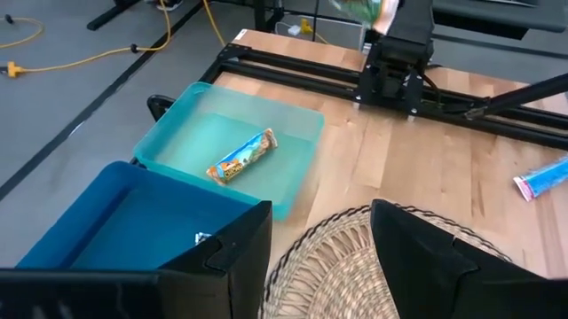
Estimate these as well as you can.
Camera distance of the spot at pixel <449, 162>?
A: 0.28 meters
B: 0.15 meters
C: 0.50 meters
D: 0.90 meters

C

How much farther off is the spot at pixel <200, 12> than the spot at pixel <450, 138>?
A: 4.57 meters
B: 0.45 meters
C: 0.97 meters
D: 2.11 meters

D

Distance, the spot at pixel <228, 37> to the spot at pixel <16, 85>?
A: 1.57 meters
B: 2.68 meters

A

